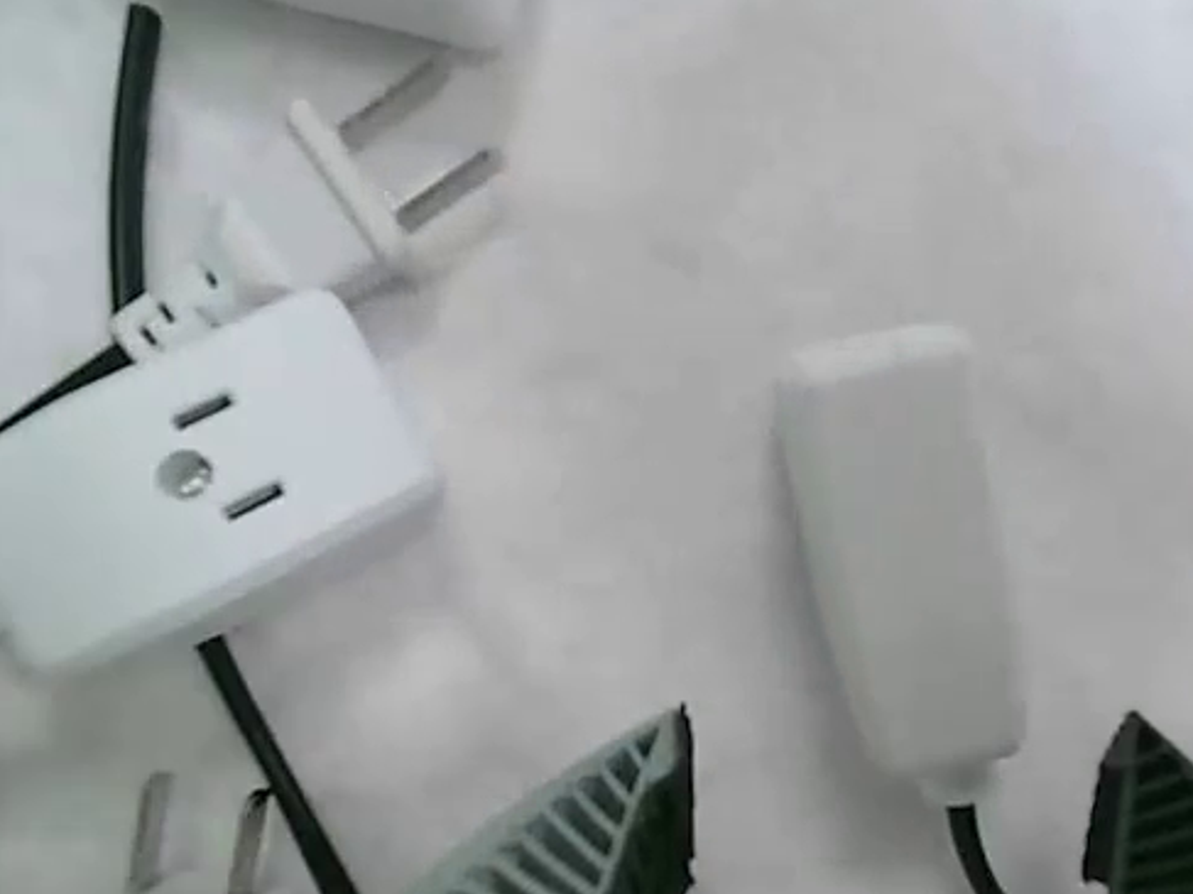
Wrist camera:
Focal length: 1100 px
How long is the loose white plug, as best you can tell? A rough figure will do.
67 mm.
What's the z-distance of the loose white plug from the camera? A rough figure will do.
154 mm.
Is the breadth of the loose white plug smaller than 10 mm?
No.
